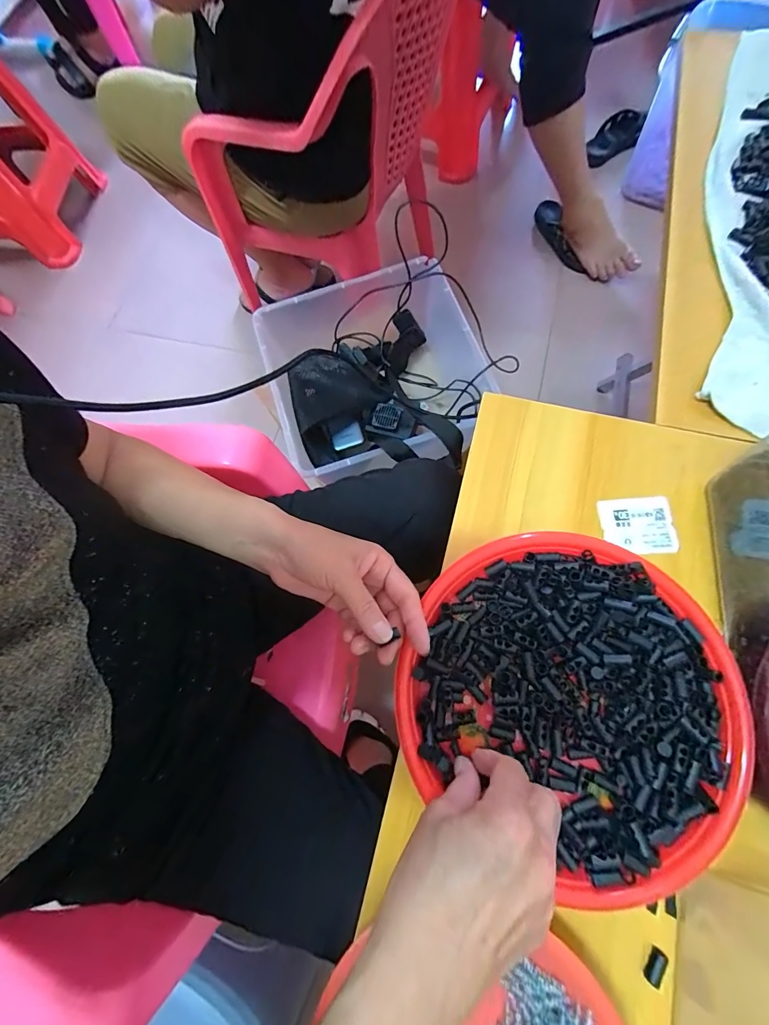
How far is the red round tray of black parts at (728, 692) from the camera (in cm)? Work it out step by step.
Edges: (569, 532), (571, 910)
Actual span ≈ 28.5 cm
Span in pixels = √((571 - 569)² + (910 - 532)²) = 378 px
Focal length ≈ 390 px
Distance = focal length · actual span / span in pixels = 390 · 28.5 / 378 = 29.4 cm
